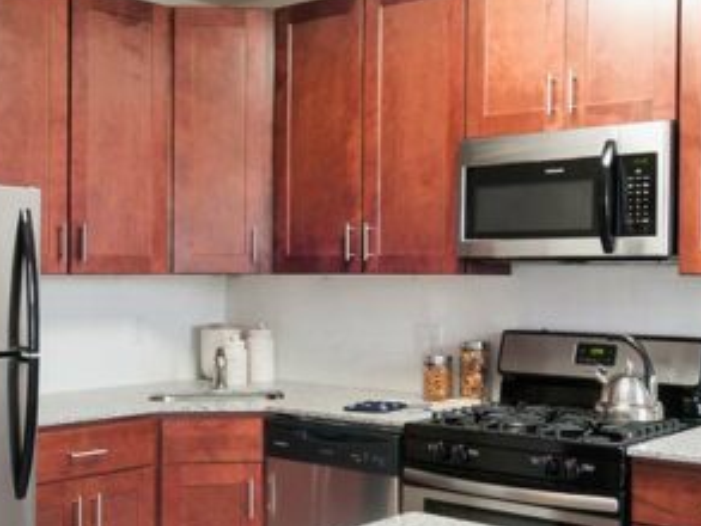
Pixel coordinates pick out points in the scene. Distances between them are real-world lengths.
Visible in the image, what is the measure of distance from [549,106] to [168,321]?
1940 millimetres

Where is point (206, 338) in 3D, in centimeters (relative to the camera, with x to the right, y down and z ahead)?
(-59, 32, 458)

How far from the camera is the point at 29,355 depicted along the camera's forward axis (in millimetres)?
3154

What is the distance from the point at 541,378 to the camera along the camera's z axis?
12.2 feet

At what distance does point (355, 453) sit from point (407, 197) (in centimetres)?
90

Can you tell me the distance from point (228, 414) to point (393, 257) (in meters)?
0.79

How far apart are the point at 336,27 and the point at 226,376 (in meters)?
1.45

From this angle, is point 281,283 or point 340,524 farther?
point 281,283

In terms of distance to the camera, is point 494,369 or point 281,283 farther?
point 281,283

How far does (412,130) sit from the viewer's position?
12.4 feet

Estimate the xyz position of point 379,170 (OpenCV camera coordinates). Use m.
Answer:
(0.11, -0.32, 3.87)

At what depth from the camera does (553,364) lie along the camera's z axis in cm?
367

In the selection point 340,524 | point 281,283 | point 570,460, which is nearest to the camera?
point 570,460

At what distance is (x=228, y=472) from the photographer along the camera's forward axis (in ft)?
12.5

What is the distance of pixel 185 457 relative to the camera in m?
3.79

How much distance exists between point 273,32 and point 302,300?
1.08m

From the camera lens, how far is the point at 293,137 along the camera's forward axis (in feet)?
13.7

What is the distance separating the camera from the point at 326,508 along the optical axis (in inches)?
143

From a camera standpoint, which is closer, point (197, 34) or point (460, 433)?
point (460, 433)

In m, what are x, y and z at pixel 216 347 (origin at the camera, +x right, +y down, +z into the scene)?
(-0.54, 0.35, 4.51)

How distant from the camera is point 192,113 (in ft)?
13.7

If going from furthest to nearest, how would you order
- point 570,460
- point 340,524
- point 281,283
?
1. point 281,283
2. point 340,524
3. point 570,460

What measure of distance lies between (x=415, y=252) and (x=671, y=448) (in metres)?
1.21
